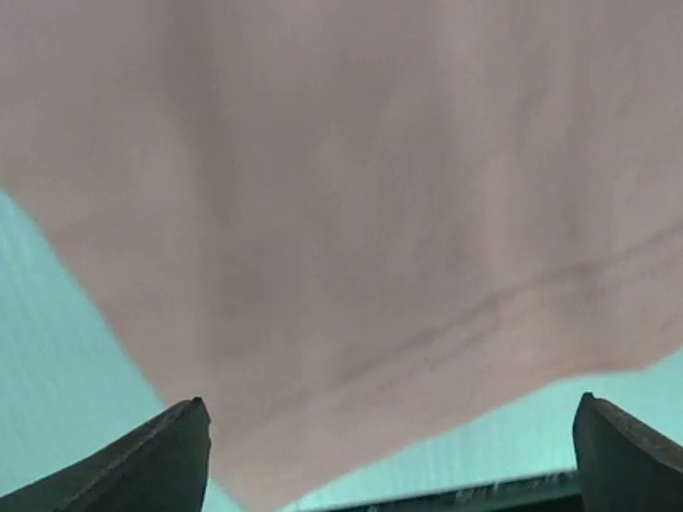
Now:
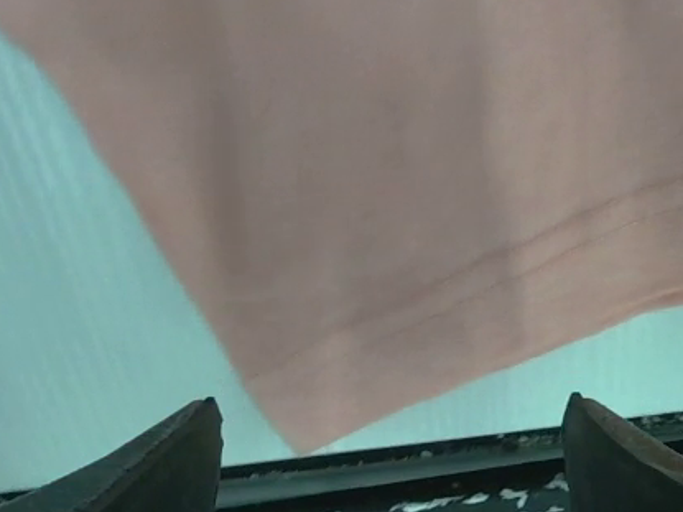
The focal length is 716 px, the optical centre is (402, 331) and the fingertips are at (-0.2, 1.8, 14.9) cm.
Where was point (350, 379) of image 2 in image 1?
[300, 447]
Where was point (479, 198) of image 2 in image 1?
[404, 290]
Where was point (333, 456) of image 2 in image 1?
out of view
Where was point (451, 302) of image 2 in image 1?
[386, 378]
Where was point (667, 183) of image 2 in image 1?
[561, 274]
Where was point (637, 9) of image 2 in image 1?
[524, 135]
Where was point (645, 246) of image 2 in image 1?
[547, 327]
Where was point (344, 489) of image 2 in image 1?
out of view
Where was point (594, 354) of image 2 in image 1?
[513, 419]
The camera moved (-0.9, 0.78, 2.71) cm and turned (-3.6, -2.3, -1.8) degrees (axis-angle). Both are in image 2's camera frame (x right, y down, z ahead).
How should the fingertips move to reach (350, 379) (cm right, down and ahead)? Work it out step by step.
Match in image 1: (300, 447)
Lens distortion: small
With the camera's turn undone = (300, 447) rotated by (3.6, 2.3, 1.8) degrees = (327, 398)
Disparity in x = 327 - 350 = -23 px
Pixels from centre = 327 - 402 = -75 px
Depth = (focal length * move right - pixels from centre * move ahead) / disparity = (716 * (-0.9) - (-75) * 2.71) / (-23) = (-644.4 - (-203.25)) / (-23) = -441.15 / (-23) = 19.2 cm
Right of the camera = (x - centre x) * depth / focal length = (350 - 402) * 19.2 / 716 = -1.4 cm
Down from the camera = (y - centre y) * depth / focal length = (379 - 331) * 19.2 / 716 = 1.3 cm
Offset = (right, down, depth) - fingertips = (-1.4, 1.3, 19.2) - (-0.2, 1.8, 14.9) = (-1.2, -0.5, 4.3) cm
If I closed now, would that point be between the fingertips? no
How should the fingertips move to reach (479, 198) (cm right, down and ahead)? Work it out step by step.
Match in image 1: (404, 290)
Lens distortion: small
With the camera's turn undone = (404, 290) rotated by (3.6, 2.3, 1.8) degrees = (435, 245)
Disparity in y = 245 - 198 = 47 px
Pixels from centre = 245 - 331 = -86 px
Depth = (focal length * move down - pixels from centre * move ahead) / disparity = (716 * 0.78 - (-86) * 2.71) / 47 = (558.48 - (-233.06)) / 47 = 791.54 / 47 = 16.8 cm
Right of the camera = (x - centre x) * depth / focal length = (479 - 402) * 16.8 / 716 = 1.8 cm
Down from the camera = (y - centre y) * depth / focal length = (198 - 331) * 16.8 / 716 = -3.1 cm
Offset = (right, down, depth) - fingertips = (1.8, -3.1, 16.8) - (-0.2, 1.8, 14.9) = (2.0, -4.9, 1.9) cm
If I closed now, would that point be between the fingertips? no
